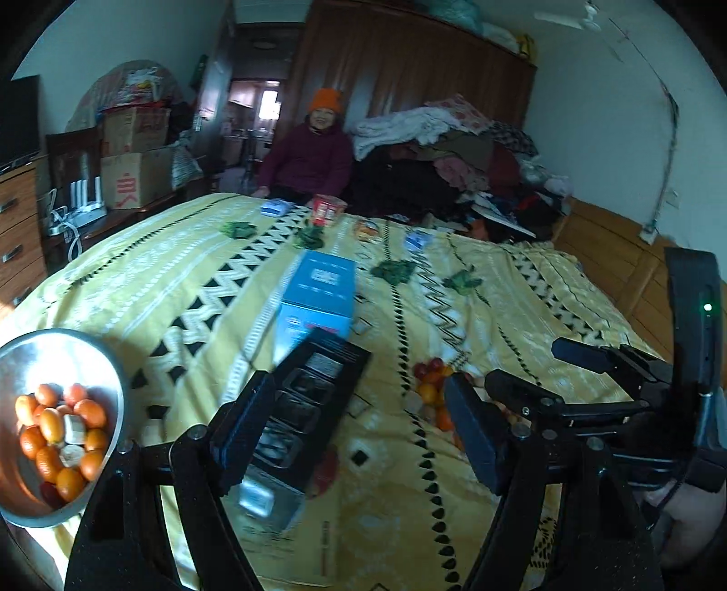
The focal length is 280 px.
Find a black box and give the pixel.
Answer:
(318,386)

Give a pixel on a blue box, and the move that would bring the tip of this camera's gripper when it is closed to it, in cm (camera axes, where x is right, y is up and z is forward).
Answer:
(318,291), offset (-5.4, 4.9, 20.3)

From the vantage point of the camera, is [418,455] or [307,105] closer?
[418,455]

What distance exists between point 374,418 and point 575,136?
6.537ft

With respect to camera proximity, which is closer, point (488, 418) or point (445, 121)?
point (488, 418)

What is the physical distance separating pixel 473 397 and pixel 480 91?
241.2 centimetres

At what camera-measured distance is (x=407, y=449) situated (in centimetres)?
32.1

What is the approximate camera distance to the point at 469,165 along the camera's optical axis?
4.591ft

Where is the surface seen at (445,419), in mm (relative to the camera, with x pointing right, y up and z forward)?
(122, -173, 379)

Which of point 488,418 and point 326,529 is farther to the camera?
point 326,529

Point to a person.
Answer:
[314, 154]

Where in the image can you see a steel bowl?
(115, 382)

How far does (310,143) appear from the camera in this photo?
1421 millimetres

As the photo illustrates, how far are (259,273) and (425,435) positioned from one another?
0.481 meters

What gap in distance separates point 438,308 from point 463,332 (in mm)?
103

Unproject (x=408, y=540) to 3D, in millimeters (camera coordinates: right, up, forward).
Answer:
(48, -251, 215)

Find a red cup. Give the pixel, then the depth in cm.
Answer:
[325, 209], 99.9 cm

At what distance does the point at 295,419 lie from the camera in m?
0.187

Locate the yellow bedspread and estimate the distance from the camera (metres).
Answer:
(181,272), 0.525 metres

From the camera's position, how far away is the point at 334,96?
1281mm

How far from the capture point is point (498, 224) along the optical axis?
144.1 cm

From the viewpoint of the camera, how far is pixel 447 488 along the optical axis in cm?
28.4

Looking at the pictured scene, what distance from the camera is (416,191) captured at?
1491 mm
